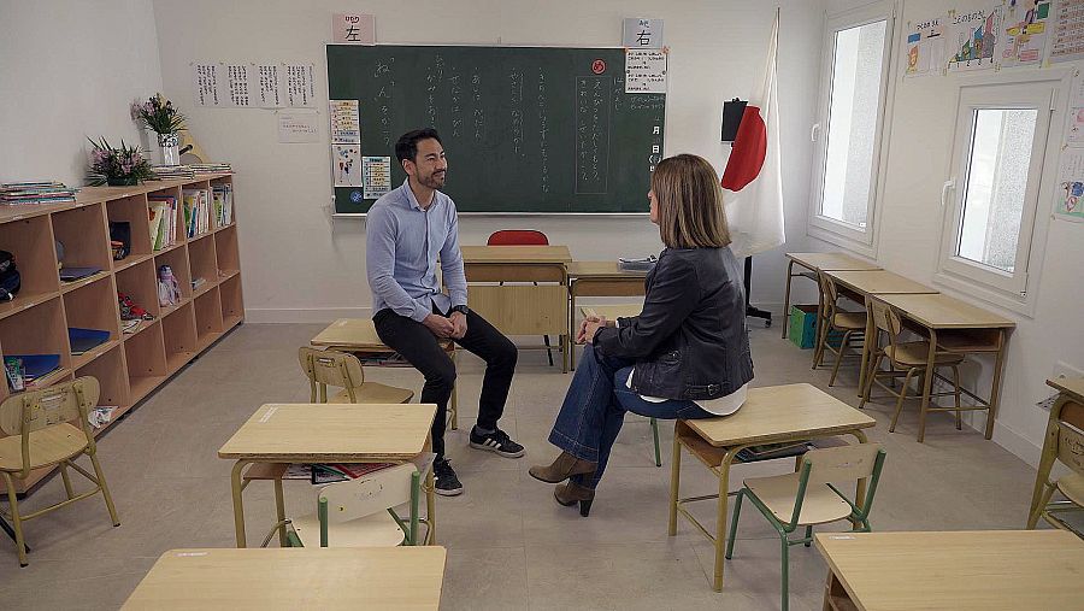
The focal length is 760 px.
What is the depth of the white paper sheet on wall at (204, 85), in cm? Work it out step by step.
Edges: (205, 63), (207, 106)
True size ≈ 33.9 cm
Apparent size = √((207 - 205)² + (106 - 63)²) = 43 px
Depth = focal length × true size / apparent size = 760 × 33.9 / 43 = 599.2 cm
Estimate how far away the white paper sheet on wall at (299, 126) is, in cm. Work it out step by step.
Edges: (278, 126), (319, 126)
True size ≈ 33.0 cm
Apparent size = 319 - 278 = 41 px
Depth = focal length × true size / apparent size = 760 × 33.0 / 41 = 611.7 cm
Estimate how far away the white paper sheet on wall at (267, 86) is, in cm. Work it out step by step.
Edges: (268, 64), (270, 108)
True size ≈ 34.8 cm
Apparent size = √((270 - 268)² + (108 - 64)²) = 44 px
Depth = focal length × true size / apparent size = 760 × 34.8 / 44 = 601.1 cm
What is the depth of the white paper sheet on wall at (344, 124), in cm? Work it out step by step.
Edges: (345, 99), (345, 144)
True size ≈ 35.7 cm
Apparent size = 144 - 99 = 45 px
Depth = focal length × true size / apparent size = 760 × 35.7 / 45 = 602.9 cm
